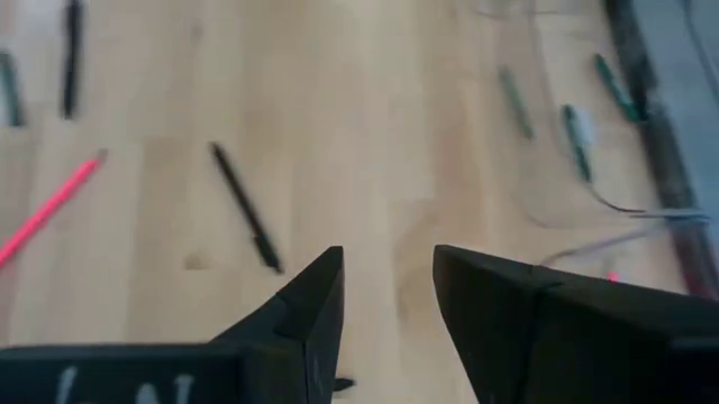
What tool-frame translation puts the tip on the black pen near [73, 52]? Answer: 309 mm to the left, 68 mm up, 308 mm forward
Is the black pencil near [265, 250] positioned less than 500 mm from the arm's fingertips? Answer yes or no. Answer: yes
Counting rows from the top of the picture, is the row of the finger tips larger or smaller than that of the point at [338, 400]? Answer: smaller
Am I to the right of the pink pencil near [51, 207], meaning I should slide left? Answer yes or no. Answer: yes
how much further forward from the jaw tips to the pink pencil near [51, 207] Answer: 209 mm
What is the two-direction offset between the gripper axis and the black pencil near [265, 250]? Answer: 98 mm to the left, 105 mm down
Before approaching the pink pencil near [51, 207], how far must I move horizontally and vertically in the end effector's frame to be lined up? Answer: 293 mm to the left, 65 mm down
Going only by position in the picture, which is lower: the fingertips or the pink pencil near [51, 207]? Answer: the fingertips
